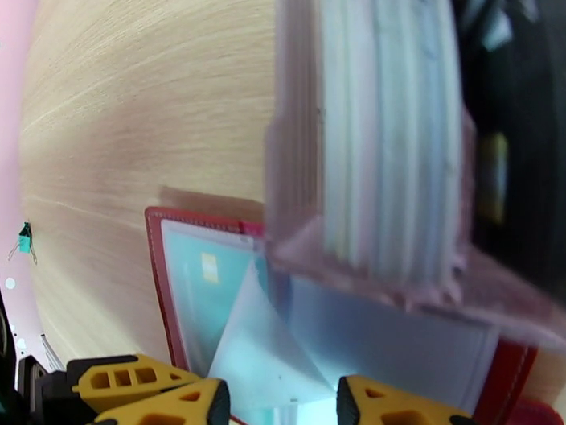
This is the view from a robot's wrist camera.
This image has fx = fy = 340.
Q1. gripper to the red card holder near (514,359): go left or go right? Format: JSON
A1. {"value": "right"}

